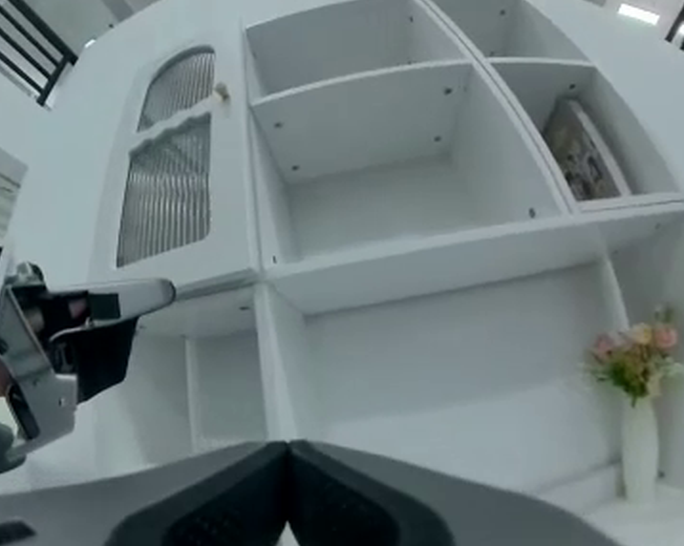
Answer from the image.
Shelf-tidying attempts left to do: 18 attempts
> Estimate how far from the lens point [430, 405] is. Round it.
~50 centimeters.
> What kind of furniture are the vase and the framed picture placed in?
A white shelving cabinet
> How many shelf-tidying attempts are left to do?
There are 18 attempts left to do.
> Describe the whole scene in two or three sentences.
A white cabinet with open compartments fills most of the view, with a ribbed-pane door at the upper left and a framed picture in a compartment at the right. A white vase of pink and peach flowers stands at the lower right. Dark gripper jaws show along the bottom edge, and another gripper-like device reaches in from the left.
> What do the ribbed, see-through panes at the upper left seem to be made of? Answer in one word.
Glass
